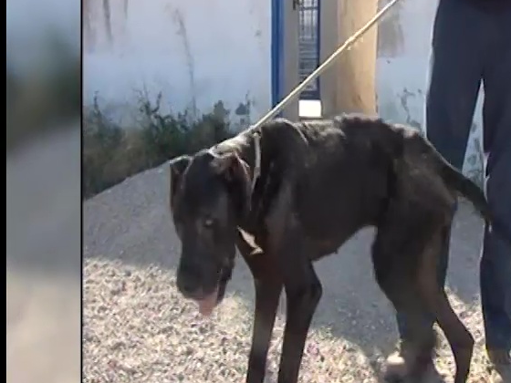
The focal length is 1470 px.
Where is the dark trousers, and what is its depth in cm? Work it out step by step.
Pixel: (504, 128)
Endpoints: (484, 10), (490, 346)
Size in pixels = √((490 − 484)² + (346 − 10)²) = 336 px
Real size ≈ 94.1 cm
Depth = focal length × real size / size in pixels = 1470 × 94.1 / 336 = 411.7 cm
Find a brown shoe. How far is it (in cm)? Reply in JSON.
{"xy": [504, 375], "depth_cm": 410.4}
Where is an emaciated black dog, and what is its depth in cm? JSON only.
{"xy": [309, 225], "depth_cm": 405.2}
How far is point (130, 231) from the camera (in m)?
4.034
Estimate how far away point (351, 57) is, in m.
4.073
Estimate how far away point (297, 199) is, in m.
4.056
